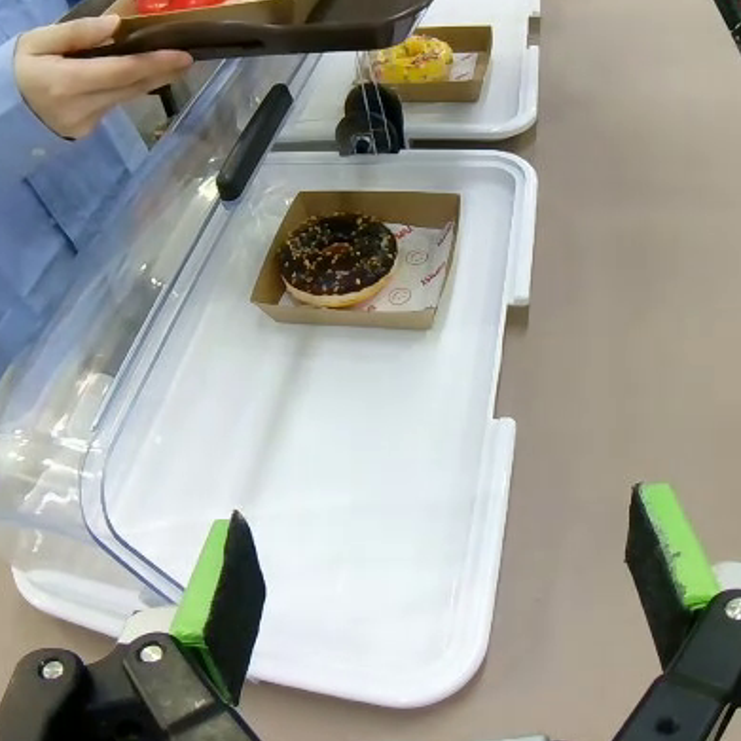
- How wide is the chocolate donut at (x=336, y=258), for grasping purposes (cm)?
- 9.0 centimetres
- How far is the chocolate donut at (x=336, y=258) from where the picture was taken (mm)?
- 524 millimetres
